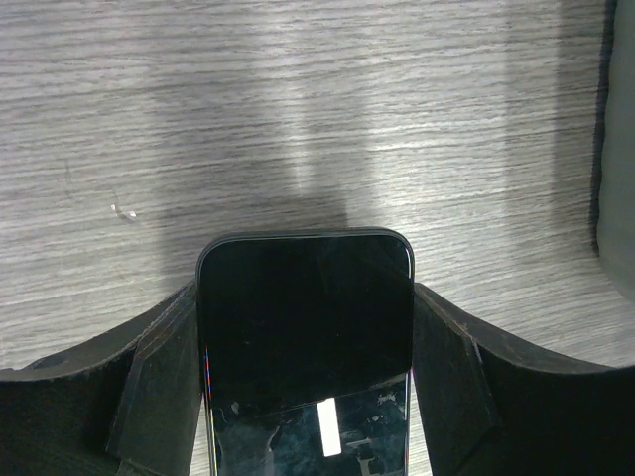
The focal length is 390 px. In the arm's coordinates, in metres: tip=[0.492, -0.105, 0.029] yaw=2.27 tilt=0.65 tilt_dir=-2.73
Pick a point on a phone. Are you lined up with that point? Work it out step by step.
Phone: at (305, 312)
Where the gripper would land, going straight down: (309, 287)
Error right in the picture ≈ -0.006 m
Error up in the picture ≈ 0.000 m
Picture right, in the arm's axes = (cos(yaw), sin(yaw)) = (cos(2.27), sin(2.27)) = (-0.644, 0.765)
Picture up, in the arm's axes = (-sin(yaw), cos(yaw)) = (-0.765, -0.644)
Move = error right * picture right + error up * picture up = -0.006 * (-0.644, 0.765) + 0.000 * (-0.765, -0.644) = (0.004, -0.005) m
Target = tip + move = (0.492, -0.105) + (0.004, -0.005) = (0.496, -0.110) m
Length of the move = sqrt(0.004^2 + (-0.005)^2) = 0.006 m
Lined up (within 0.02 m)? 0.006 < 0.02, so yes
